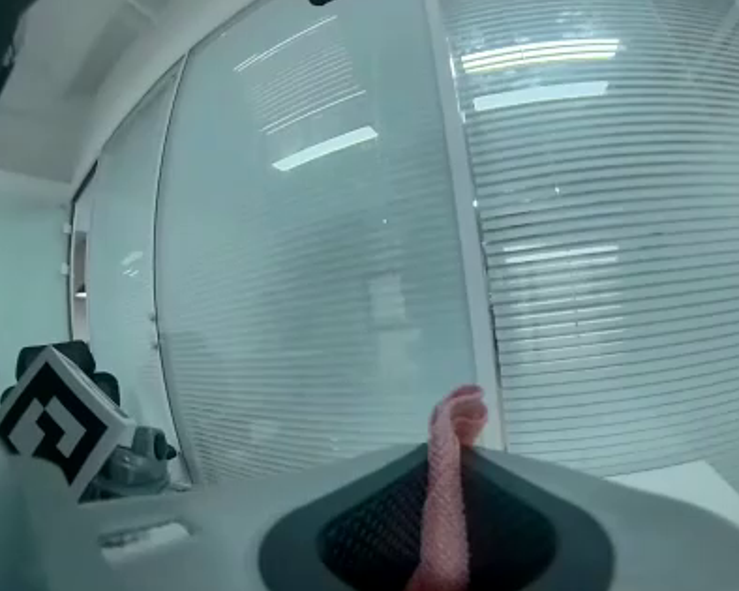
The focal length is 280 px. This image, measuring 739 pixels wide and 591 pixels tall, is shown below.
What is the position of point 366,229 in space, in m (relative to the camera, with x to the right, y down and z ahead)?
(-0.008, -0.134, 0.579)

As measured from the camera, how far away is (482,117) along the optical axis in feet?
1.523

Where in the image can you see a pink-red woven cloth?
[430,571]

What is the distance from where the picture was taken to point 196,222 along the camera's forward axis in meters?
0.877

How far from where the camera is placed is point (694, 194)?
277 millimetres

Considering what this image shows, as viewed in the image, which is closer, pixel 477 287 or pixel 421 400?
pixel 477 287

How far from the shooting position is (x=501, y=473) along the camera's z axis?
7.1 centimetres

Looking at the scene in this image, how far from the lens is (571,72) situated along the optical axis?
37.9 cm

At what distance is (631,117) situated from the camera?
1.081 ft

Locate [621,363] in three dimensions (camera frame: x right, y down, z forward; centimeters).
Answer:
(42.2, 11.9, 35.1)

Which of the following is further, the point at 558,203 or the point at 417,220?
the point at 417,220

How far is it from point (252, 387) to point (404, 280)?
52.1 cm

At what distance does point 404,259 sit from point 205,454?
991 millimetres

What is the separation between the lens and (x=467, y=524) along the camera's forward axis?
7.6 cm

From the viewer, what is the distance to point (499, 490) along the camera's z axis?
64 mm

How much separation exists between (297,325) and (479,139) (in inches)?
21.84

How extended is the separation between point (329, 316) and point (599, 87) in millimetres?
734
